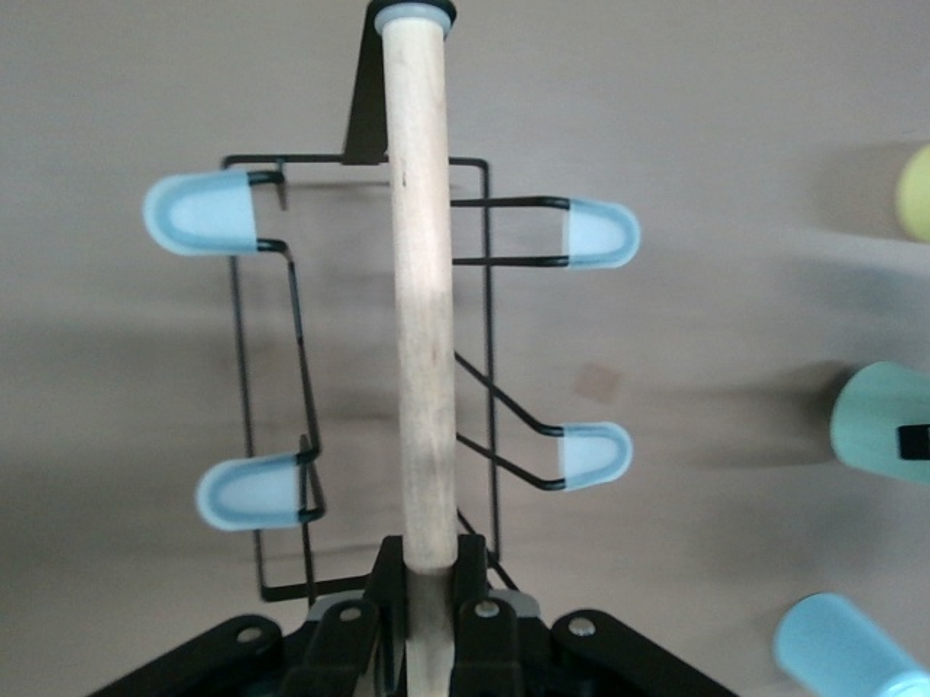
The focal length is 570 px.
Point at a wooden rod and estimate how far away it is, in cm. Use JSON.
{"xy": [414, 66], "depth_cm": 12.2}
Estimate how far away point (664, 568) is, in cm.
42.1
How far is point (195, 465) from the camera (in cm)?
34.4
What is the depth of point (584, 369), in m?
0.382
